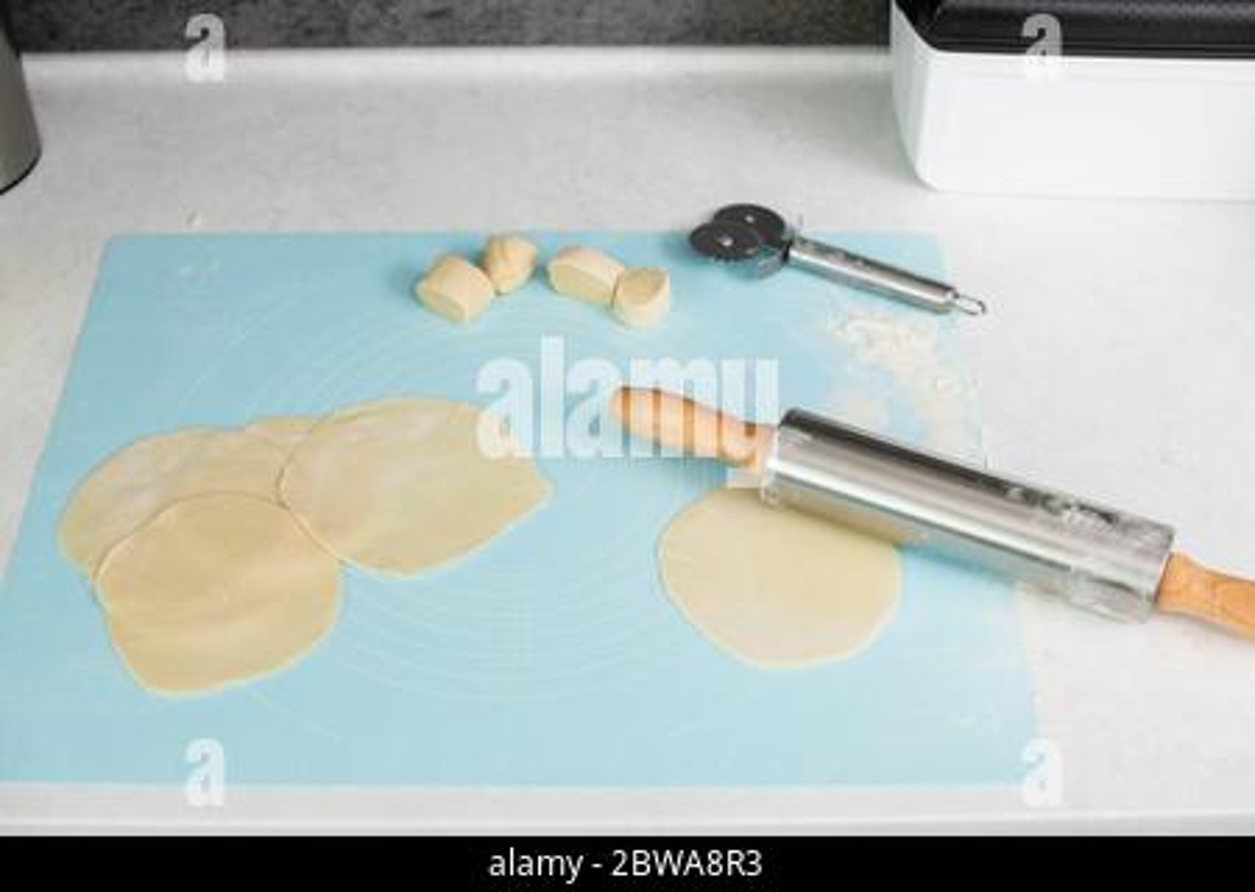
sensor-to-small dough ball at (x=455, y=288) distance	138 centimeters.
sensor-to-pizza cutter at (x=818, y=257) distance	141 centimeters.
sensor-to-stainless steel rolling pin barrel at (x=969, y=514) distance	124 centimeters.
sensor-to-pizza cutter handle at (x=879, y=277) distance	140 centimeters.
